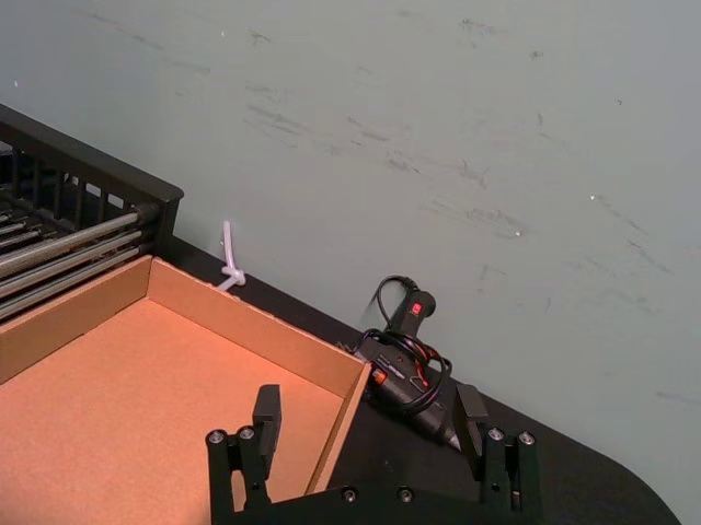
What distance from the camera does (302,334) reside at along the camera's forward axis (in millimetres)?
333

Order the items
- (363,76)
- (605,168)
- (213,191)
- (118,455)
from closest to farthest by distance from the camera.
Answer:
(118,455) < (605,168) < (363,76) < (213,191)

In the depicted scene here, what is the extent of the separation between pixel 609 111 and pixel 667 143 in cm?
4.9

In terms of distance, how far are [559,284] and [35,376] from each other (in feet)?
1.30

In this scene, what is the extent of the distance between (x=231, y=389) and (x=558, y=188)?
0.30 meters

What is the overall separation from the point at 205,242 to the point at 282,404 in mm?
228

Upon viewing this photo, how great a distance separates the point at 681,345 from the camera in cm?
36.3

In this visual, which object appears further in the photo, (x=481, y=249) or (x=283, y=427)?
(x=481, y=249)

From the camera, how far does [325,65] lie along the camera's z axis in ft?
1.21

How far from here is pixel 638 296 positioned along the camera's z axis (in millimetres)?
360

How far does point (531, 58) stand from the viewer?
1.069ft

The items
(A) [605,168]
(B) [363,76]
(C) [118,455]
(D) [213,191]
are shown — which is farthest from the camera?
(D) [213,191]

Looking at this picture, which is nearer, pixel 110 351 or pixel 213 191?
pixel 110 351

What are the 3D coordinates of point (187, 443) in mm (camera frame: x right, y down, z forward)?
(-100, 106, 260)

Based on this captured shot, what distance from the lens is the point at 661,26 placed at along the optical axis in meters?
0.30

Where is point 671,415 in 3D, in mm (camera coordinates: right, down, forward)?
(287, 132, 385)

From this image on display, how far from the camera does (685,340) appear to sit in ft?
1.18

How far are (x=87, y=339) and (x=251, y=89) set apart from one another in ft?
0.83

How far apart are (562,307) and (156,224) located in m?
0.35

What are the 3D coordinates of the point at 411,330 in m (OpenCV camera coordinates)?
(0.050, 0.053, 0.368)

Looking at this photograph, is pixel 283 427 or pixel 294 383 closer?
pixel 283 427

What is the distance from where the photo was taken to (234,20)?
37.9 centimetres

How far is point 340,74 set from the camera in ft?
1.21
